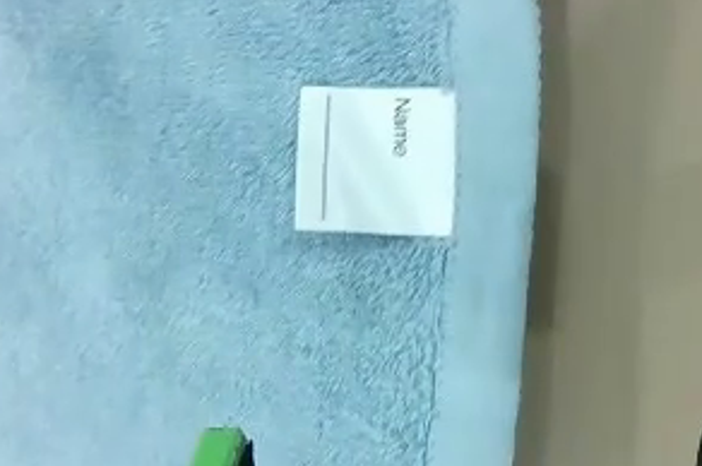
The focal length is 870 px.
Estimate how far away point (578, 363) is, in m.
0.193
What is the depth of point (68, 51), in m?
0.193
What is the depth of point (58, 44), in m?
0.193
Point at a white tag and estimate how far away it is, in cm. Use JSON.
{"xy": [378, 157], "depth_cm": 18.7}
